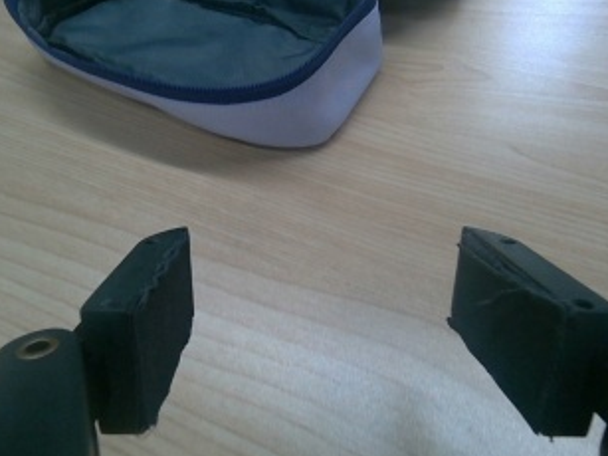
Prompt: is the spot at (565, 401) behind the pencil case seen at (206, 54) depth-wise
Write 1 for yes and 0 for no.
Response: 0

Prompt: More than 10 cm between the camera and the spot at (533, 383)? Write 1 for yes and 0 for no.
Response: 0

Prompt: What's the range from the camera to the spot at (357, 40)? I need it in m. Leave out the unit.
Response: 0.202

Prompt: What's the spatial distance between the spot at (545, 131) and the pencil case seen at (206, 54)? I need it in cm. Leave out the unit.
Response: 18.5

